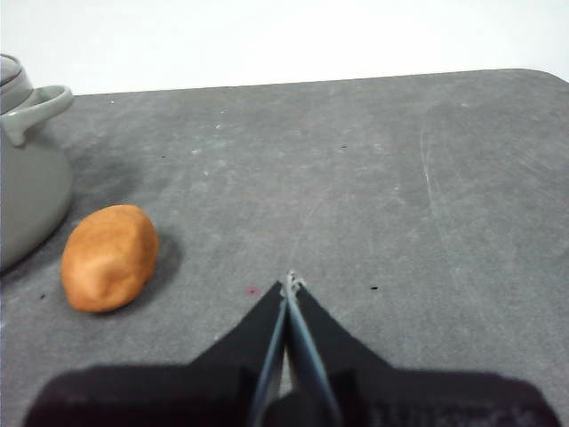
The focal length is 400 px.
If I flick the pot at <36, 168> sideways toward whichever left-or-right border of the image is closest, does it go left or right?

left

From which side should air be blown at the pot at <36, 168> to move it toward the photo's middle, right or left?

left

